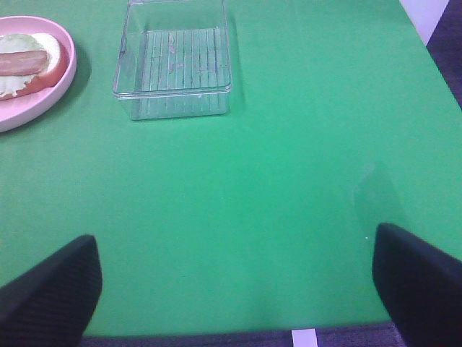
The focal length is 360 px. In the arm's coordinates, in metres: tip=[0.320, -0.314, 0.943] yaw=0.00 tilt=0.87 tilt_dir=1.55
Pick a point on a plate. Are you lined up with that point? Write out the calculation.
Plate: at (19, 110)
Where the gripper would land if lowered straight down: (219, 321)
Gap right in the picture ≈ -0.241 m
Gap up in the picture ≈ 0.237 m
Picture right, in the arm's axes = (cos(yaw), sin(yaw)) = (cos(0.00), sin(0.00)) = (1.000, 0.000)
Picture up, in the arm's axes = (-sin(yaw), cos(yaw)) = (0.000, 1.000)
Move = gap right × picture right + gap up × picture up = -0.241 × (1.000, 0.000) + 0.237 × (0.000, 1.000) = (-0.241, 0.237) m
Goal = tip + move = (0.320, -0.314) + (-0.241, 0.237) = (0.079, -0.077) m
Distance to move = √((-0.241)² + 0.237²) = 0.338 m
Lined up (within 0.02 m)? 0.338 ≥ 0.02, so no
